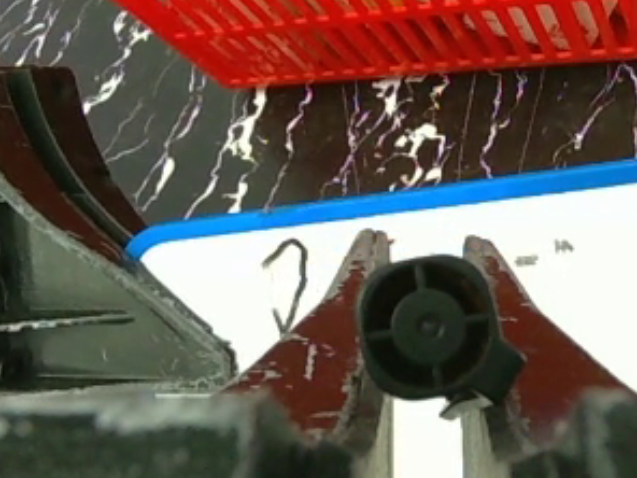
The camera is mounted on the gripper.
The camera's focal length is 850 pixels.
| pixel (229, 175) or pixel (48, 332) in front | Pixel (48, 332). |
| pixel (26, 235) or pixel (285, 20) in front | Pixel (26, 235). |
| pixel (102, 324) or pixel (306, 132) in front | Pixel (102, 324). |
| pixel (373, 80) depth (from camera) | 503 mm. |
